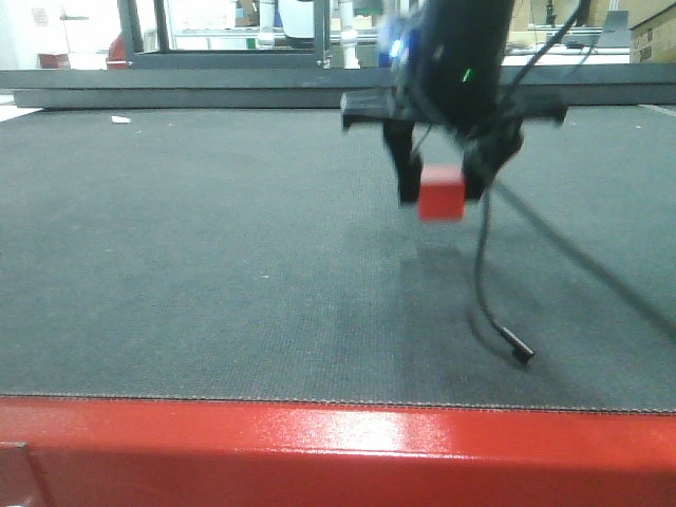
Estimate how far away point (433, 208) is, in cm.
41.7
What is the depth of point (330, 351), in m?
0.313
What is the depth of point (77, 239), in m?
0.483
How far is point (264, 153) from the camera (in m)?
0.766
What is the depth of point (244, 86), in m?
1.098
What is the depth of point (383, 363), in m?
0.300
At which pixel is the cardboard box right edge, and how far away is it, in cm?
(653, 40), 108.7 cm
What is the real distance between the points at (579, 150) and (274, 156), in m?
0.433
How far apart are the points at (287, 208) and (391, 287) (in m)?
0.209
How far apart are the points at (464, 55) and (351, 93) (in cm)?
78.5
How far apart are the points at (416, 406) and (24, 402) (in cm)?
20.9
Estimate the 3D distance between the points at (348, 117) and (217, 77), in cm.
81.0
